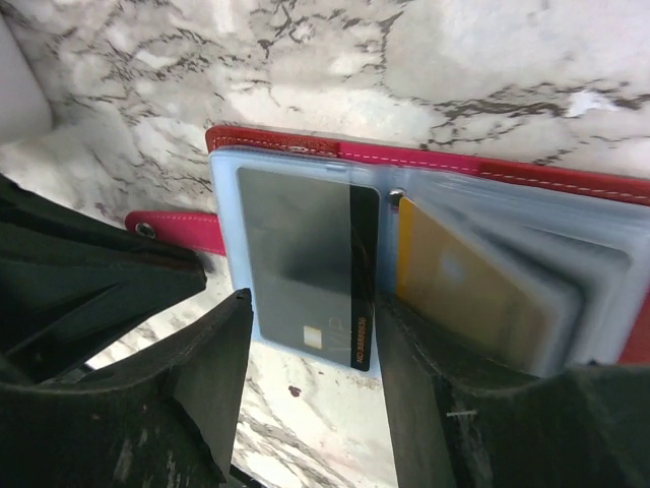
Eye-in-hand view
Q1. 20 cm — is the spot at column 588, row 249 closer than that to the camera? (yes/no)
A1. Yes

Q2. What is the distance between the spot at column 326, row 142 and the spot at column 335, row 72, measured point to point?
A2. 2.2 cm

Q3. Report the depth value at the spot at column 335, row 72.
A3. 12.1 cm

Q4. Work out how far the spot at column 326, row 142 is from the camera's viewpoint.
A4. 13.3 cm

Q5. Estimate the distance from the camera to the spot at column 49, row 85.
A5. 19.7 cm

